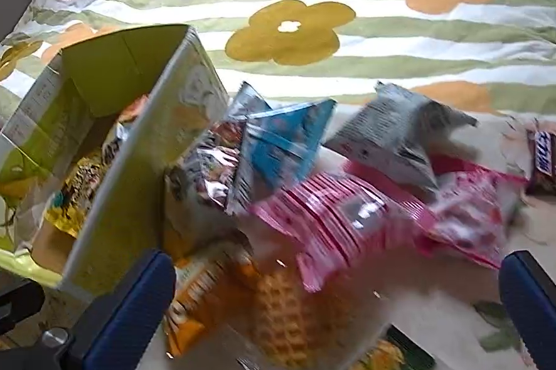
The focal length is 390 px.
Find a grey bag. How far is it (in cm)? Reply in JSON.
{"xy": [396, 131], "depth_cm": 33.9}
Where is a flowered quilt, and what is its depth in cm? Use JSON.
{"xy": [396, 12], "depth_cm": 84.6}
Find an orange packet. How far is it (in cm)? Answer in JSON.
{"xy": [202, 301], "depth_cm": 26.8}
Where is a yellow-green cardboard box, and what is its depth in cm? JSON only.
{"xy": [120, 200], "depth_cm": 27.9}
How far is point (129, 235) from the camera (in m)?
0.29
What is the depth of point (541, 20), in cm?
76.4
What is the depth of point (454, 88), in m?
0.61
